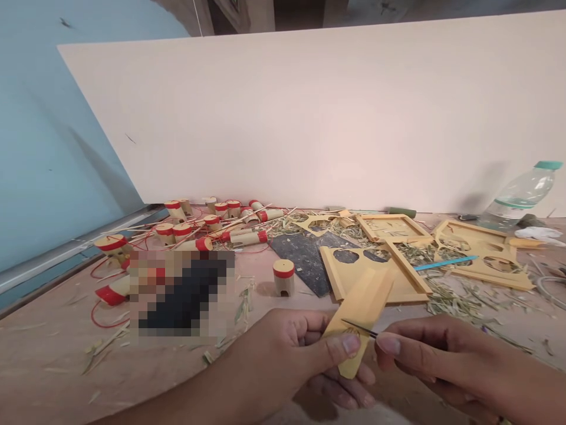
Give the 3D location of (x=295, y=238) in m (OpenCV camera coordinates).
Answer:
(0.031, 0.078, 0.414)

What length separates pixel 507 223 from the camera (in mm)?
403

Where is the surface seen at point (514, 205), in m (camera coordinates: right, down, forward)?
(0.514, -0.022, 0.366)

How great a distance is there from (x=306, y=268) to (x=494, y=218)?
1.654 ft

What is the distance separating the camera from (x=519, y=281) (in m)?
0.271

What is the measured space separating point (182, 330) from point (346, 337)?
0.694ft

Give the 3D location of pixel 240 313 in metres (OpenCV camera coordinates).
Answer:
(-0.058, 0.187, 0.260)

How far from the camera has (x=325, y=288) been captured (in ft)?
0.932

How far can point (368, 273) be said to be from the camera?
188 mm

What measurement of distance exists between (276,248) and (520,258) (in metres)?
0.483

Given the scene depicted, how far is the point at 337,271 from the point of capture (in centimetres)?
29.9

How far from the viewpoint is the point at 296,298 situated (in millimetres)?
275

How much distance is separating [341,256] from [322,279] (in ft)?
0.259

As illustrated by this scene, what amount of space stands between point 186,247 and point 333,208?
1.244ft

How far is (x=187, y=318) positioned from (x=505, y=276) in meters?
0.509

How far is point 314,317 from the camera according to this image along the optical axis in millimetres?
179

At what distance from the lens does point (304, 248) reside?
0.376 meters

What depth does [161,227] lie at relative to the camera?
15.76 inches
